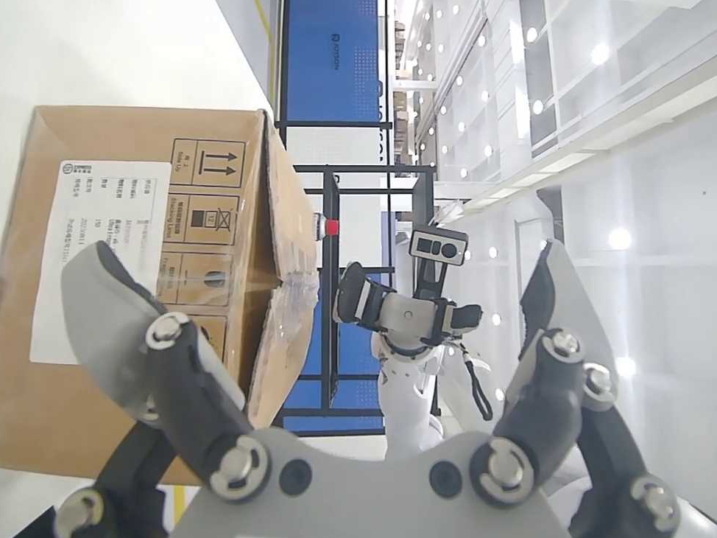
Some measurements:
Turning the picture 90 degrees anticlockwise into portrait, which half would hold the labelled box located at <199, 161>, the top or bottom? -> Bottom.
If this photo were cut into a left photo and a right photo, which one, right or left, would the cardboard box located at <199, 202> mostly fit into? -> Left.
